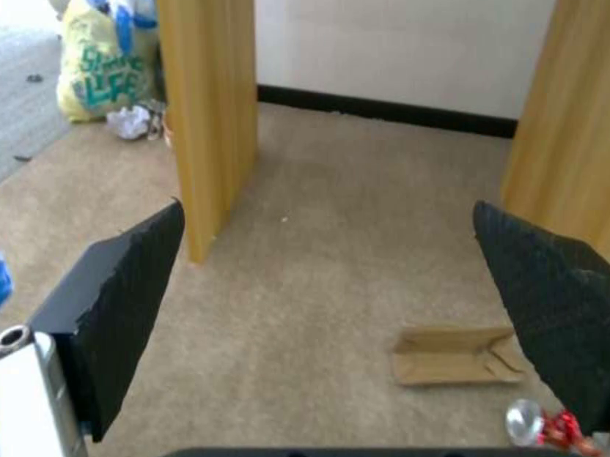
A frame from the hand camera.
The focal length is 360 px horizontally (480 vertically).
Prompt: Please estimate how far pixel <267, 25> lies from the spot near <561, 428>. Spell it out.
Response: one hundred four centimetres

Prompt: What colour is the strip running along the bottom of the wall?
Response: The strip along the bottom of the wall is black.

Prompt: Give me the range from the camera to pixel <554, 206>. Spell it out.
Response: sixty-six centimetres

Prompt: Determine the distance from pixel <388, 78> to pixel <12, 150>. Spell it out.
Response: one hundred ten centimetres

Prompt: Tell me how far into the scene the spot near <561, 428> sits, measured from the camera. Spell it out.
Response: fifty centimetres

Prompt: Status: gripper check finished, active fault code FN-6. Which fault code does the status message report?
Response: FN-6

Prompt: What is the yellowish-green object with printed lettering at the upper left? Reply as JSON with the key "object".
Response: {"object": "plastic bag"}

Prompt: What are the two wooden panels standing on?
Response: They are standing on the carpeted floor.

